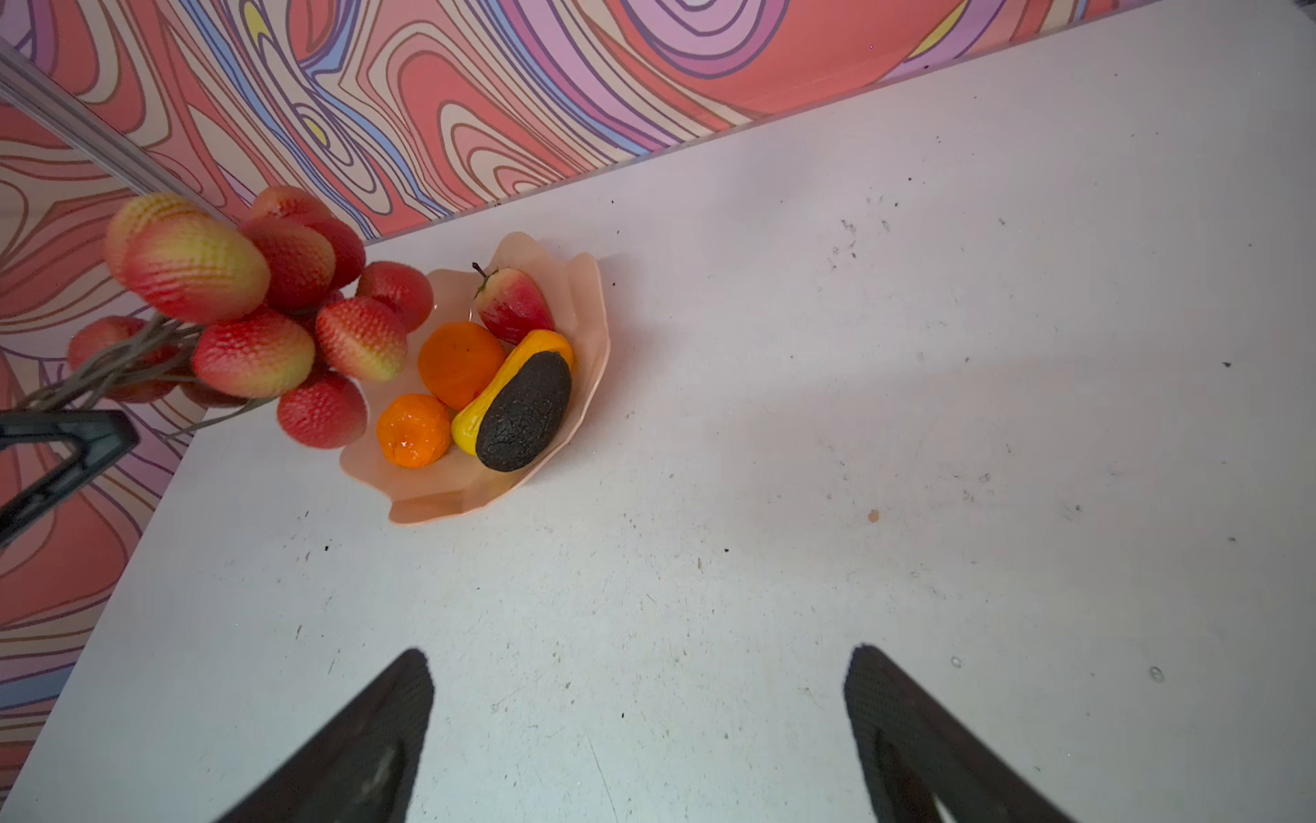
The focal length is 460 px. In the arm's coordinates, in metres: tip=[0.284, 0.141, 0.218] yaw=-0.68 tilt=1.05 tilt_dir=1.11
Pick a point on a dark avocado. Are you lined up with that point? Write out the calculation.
Dark avocado: at (528, 409)
Going straight down, the gripper lands at: (763, 690)
Gap right in the image ≈ -0.134 m
Gap up in the image ≈ 0.167 m
Image right, in the arm's axes = (cos(yaw), sin(yaw)) = (cos(-0.68), sin(-0.68)) = (0.778, -0.629)
Image up, in the arm's axes = (-sin(yaw), cos(yaw)) = (0.629, 0.778)
Move = gap right * image right + gap up * image up = -0.134 * (0.778, -0.629) + 0.167 * (0.629, 0.778) = (0.001, 0.214) m
Goal = tip + move = (0.284, 0.141) + (0.001, 0.214) = (0.285, 0.355) m
Distance to move = sqrt(0.001^2 + 0.214^2) = 0.214 m
Lined up (within 0.02 m)? 0.214 >= 0.02, so no
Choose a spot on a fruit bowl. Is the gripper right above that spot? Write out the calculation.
Fruit bowl: at (454, 487)
Going straight down, the gripper lands at: (763, 690)
Gap right in the image ≈ -0.223 m
Gap up in the image ≈ 0.139 m
Image right, in the arm's axes = (cos(yaw), sin(yaw)) = (cos(-0.68), sin(-0.68)) = (0.778, -0.629)
Image up, in the arm's axes = (-sin(yaw), cos(yaw)) = (0.629, 0.778)
Move = gap right * image right + gap up * image up = -0.223 * (0.778, -0.629) + 0.139 * (0.629, 0.778) = (-0.086, 0.248) m
Goal = tip + move = (0.284, 0.141) + (-0.086, 0.248) = (0.198, 0.389) m
Distance to move = sqrt((-0.086)^2 + 0.248^2) = 0.262 m
Lined up (within 0.02 m)? 0.262 >= 0.02, so no
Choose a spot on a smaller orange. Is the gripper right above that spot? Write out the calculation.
Smaller orange: at (413, 430)
Going straight down, the gripper lands at: (763, 690)
Gap right in the image ≈ -0.241 m
Gap up in the image ≈ 0.174 m
Image right, in the arm's axes = (cos(yaw), sin(yaw)) = (cos(-0.68), sin(-0.68)) = (0.778, -0.629)
Image up, in the arm's axes = (-sin(yaw), cos(yaw)) = (0.629, 0.778)
Move = gap right * image right + gap up * image up = -0.241 * (0.778, -0.629) + 0.174 * (0.629, 0.778) = (-0.078, 0.287) m
Goal = tip + move = (0.284, 0.141) + (-0.078, 0.287) = (0.206, 0.428) m
Distance to move = sqrt((-0.078)^2 + 0.287^2) = 0.297 m
Lined up (within 0.02 m)? 0.297 >= 0.02, so no
